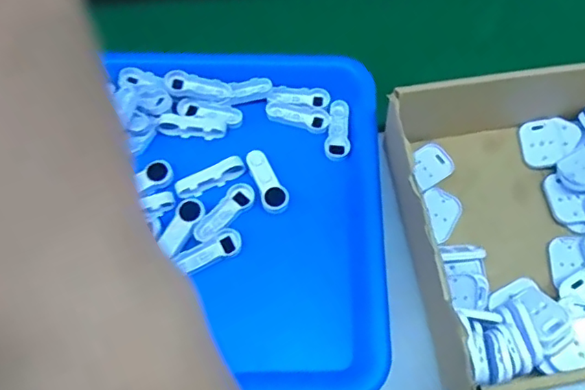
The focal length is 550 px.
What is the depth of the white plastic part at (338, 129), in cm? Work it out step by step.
Opposite edges: (337, 100), (337, 159)
Real span ≈ 4.7 cm
Apparent span = 159 − 100 = 59 px
Distance from the camera = focal length × real span / apparent span = 550 × 4.7 / 59 = 43.8 cm
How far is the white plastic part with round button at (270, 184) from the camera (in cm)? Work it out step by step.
Opposite edges: (256, 150), (280, 210)
Real span ≈ 4.8 cm
Apparent span = √((280 − 256)² + (210 − 150)²) = 65 px
Distance from the camera = focal length × real span / apparent span = 550 × 4.8 / 65 = 40.6 cm
